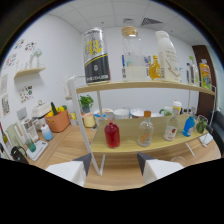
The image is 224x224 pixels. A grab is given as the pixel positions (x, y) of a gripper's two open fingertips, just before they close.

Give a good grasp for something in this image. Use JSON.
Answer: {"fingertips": [[103, 125], [118, 123]]}

